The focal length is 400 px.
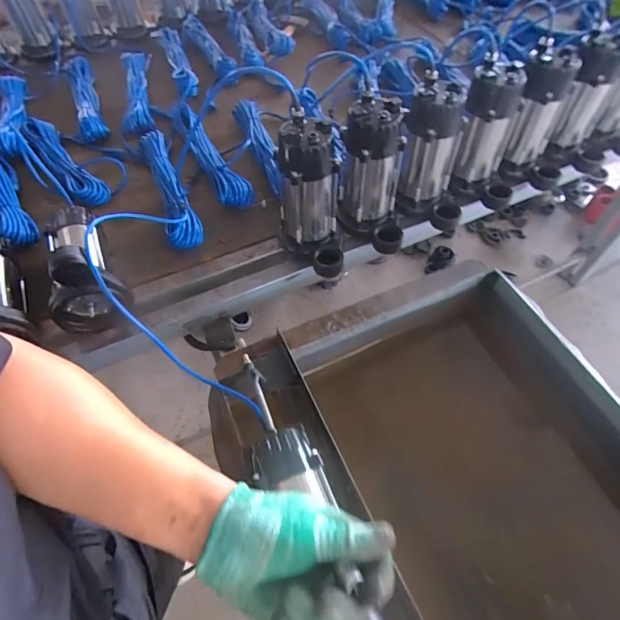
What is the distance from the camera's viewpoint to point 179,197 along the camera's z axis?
808mm

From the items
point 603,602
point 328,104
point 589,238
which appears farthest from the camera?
point 589,238

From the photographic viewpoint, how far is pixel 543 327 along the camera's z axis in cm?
72.5

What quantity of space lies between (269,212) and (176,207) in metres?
0.187

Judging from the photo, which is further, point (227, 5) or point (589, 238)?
point (589, 238)

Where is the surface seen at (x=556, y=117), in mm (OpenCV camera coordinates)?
(511, -399, 839)

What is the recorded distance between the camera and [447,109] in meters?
0.657

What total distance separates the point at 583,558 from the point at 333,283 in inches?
44.51

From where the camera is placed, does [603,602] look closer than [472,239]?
Yes

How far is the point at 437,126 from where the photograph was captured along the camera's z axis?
26.67 inches

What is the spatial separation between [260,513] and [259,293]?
47.5 centimetres

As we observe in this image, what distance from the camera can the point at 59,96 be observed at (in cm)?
108.4

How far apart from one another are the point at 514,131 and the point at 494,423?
56.4cm

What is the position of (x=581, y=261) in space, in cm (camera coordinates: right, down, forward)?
(103.3, -18.7, 155.3)

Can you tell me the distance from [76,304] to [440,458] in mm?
700

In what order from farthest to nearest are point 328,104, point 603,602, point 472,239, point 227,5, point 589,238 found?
point 472,239 → point 589,238 → point 227,5 → point 328,104 → point 603,602

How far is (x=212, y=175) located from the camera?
844mm

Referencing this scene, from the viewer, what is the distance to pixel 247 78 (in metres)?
1.110

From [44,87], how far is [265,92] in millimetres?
606

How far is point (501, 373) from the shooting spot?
0.772 metres

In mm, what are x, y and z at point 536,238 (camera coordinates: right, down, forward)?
(980, -312, 1765)

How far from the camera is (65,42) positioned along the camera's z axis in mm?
1116

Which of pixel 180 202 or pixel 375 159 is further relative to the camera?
pixel 180 202
